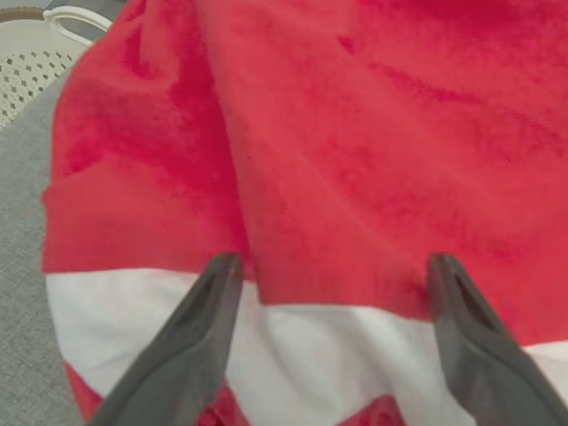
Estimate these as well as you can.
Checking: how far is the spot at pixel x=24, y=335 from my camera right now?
0.147 m.
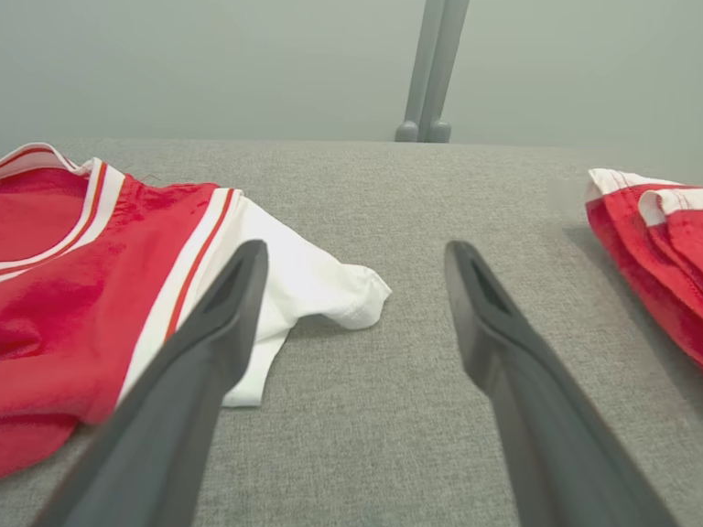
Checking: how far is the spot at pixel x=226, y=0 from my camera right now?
0.521 m.
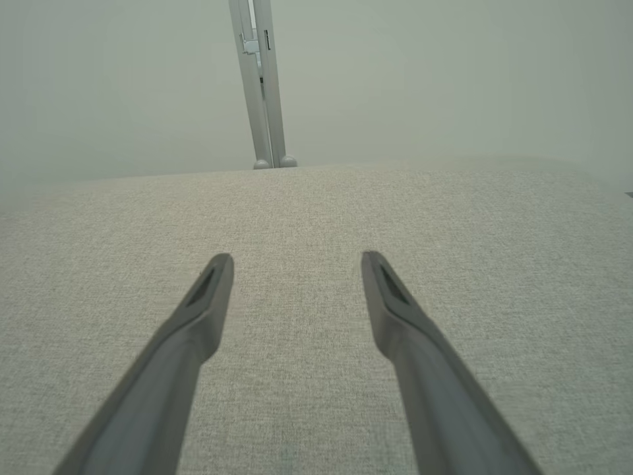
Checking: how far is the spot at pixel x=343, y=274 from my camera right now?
0.250 m.
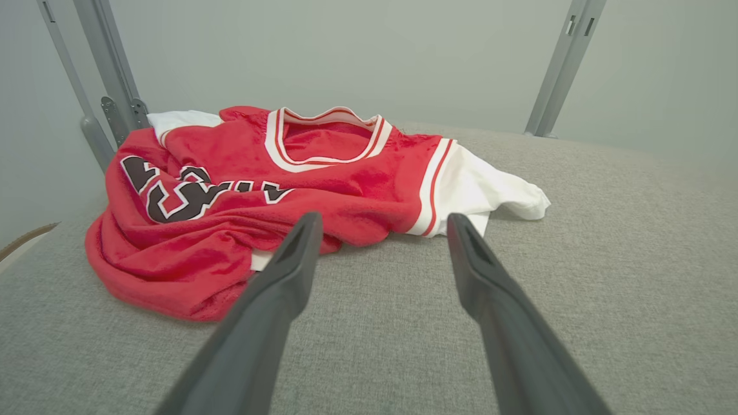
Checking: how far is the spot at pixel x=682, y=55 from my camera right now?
0.600 m.
